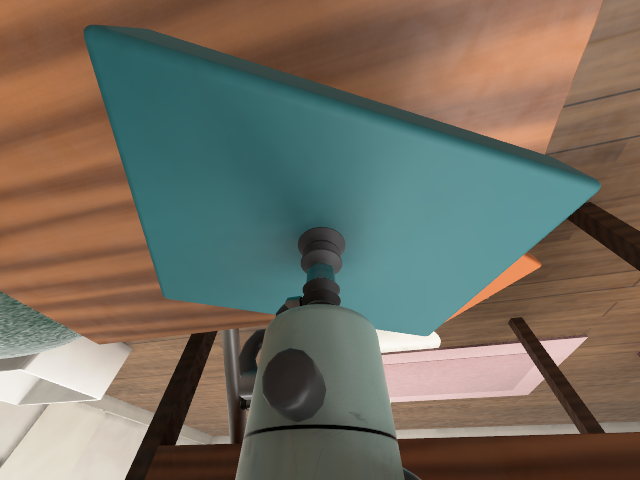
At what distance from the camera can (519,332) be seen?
51.15 inches

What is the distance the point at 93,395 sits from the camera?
4.630ft

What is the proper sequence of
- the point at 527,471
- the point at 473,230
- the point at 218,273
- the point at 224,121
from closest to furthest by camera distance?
the point at 224,121
the point at 473,230
the point at 218,273
the point at 527,471

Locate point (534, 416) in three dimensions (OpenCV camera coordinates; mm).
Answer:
(2543, 2093, 2724)

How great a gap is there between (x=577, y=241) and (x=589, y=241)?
50 mm

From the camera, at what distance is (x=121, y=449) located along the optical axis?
2.500 metres

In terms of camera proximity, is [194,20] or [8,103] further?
[8,103]

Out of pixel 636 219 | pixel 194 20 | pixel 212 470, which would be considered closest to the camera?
pixel 194 20

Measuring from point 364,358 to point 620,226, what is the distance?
117.7 cm

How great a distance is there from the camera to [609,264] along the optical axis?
105.8cm

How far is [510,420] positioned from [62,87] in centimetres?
440.2

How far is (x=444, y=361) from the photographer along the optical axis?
5.595ft

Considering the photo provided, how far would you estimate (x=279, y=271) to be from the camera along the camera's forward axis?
134mm

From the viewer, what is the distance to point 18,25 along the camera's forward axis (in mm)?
163

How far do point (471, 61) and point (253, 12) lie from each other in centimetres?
16.2

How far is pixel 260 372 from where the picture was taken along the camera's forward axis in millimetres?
64

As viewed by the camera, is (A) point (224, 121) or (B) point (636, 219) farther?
(B) point (636, 219)

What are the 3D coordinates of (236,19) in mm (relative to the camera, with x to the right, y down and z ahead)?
(-58, -153, 160)

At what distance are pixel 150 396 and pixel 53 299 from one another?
114.32 inches

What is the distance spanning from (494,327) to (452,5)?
1.766 metres

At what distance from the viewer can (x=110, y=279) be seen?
346 mm

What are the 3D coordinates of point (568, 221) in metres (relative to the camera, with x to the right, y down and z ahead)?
(0.980, -0.073, 0.906)

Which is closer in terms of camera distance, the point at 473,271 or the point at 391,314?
the point at 473,271
